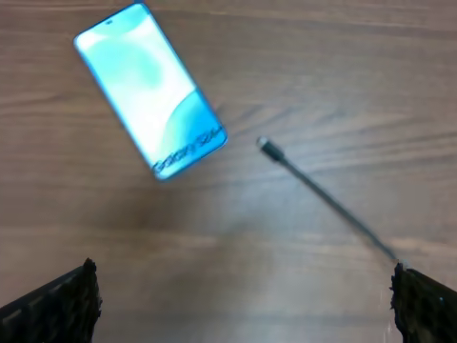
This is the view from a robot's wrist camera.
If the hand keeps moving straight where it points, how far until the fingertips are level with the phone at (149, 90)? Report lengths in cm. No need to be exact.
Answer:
22 centimeters
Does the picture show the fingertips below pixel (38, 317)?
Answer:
no
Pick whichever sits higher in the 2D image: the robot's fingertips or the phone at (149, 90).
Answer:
the phone at (149, 90)
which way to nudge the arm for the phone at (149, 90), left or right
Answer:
left
